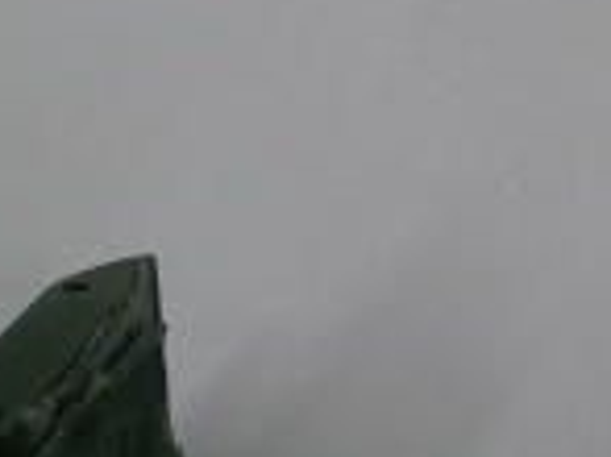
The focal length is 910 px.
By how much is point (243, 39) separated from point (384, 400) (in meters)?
0.068

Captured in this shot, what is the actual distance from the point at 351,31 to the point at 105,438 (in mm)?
106

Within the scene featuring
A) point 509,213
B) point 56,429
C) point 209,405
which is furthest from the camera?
point 509,213

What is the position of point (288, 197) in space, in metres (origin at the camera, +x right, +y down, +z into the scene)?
(-0.002, -0.005, 0.147)

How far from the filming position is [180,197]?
0.144 meters

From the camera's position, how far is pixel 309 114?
0.512ft

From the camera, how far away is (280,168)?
15.0 cm

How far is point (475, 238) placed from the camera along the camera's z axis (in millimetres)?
150

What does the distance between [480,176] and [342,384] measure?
4.7 centimetres

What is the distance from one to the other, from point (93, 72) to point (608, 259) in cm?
9.2

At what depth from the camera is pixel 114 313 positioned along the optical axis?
8.5 centimetres

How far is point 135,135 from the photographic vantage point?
0.147 m

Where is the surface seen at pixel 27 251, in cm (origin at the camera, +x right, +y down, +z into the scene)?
(-4.0, 0.4, 13.4)

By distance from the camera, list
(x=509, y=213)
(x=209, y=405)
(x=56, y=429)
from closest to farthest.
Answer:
(x=56, y=429) < (x=209, y=405) < (x=509, y=213)

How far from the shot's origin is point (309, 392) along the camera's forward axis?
0.433 ft

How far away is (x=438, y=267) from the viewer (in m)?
0.146

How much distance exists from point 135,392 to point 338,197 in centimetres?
6.9

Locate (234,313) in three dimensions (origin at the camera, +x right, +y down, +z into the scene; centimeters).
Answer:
(-1.0, 1.3, 13.6)

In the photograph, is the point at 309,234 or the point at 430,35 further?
the point at 430,35

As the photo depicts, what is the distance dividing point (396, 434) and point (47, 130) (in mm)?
71

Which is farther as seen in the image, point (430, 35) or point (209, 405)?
point (430, 35)

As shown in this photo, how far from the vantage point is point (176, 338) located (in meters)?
0.132
